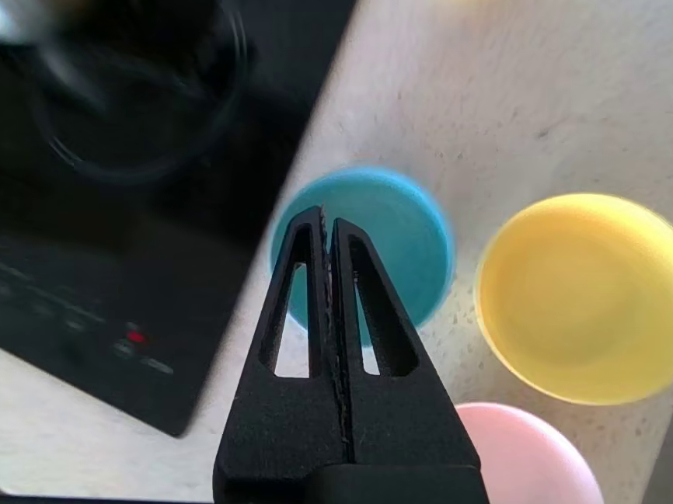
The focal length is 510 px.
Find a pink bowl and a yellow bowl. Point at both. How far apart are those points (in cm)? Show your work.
Pink bowl: pixel (533, 459), depth ≈ 30.7 cm
Yellow bowl: pixel (592, 295), depth ≈ 32.5 cm
Gap in the image plane ≈ 10.9 cm
Depth gap = 32.5 - 30.7 = 1.8 cm
Distance = sqrt(gap in the image plane^2 + depth gap^2) = sqrt(10.9^2 + 1.8^2) = 11.0 cm
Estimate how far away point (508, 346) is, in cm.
30.2
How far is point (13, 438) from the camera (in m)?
0.386
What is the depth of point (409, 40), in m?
0.361
